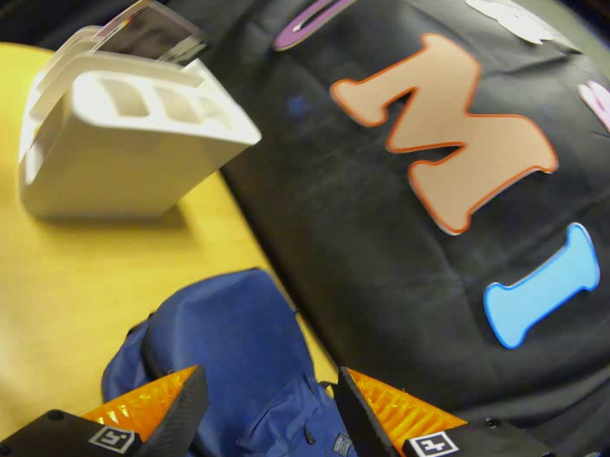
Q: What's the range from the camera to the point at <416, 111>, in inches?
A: 16.8 in
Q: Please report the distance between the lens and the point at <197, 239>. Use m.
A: 0.440 m
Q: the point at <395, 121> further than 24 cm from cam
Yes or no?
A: yes
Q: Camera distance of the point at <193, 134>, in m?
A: 0.263 m
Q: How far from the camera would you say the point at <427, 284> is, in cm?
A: 44.1 cm
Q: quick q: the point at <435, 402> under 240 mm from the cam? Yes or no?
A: no
